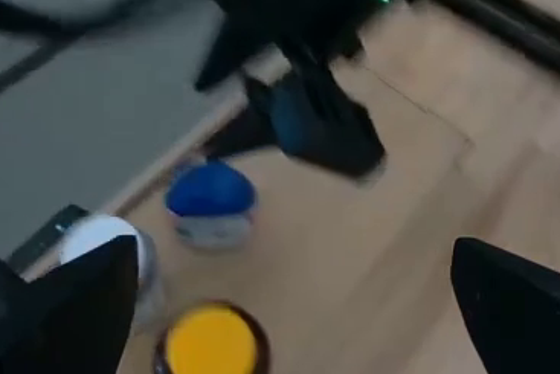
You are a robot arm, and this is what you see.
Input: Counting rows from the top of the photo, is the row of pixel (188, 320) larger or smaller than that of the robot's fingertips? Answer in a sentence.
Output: The row number is larger for pixel (188, 320).
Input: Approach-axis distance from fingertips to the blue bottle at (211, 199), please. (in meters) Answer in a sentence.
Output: In the pointing direction, the distance still to close between the jaws and the blue bottle at (211, 199) is 0.240 meters.
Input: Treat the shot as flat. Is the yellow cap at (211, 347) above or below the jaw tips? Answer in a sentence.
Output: The yellow cap at (211, 347) appears below the jaw tips in the shot.
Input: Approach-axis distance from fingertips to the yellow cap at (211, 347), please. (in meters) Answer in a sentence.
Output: In the pointing direction, the distance still to close between the jaws and the yellow cap at (211, 347) is 0.125 meters.
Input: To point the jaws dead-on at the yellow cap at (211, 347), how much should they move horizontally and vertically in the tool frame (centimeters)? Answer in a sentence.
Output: The sideways and vertical offset from the gripper's axis to the yellow cap at (211, 347) is 3.7 centimeters left and 12.3 centimeters down.
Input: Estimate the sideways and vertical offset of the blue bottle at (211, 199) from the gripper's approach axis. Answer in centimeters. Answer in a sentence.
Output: To line the gripper up with the blue bottle at (211, 199) in its own frame, it should move 4.6 centimeters left and 8.3 centimeters down.
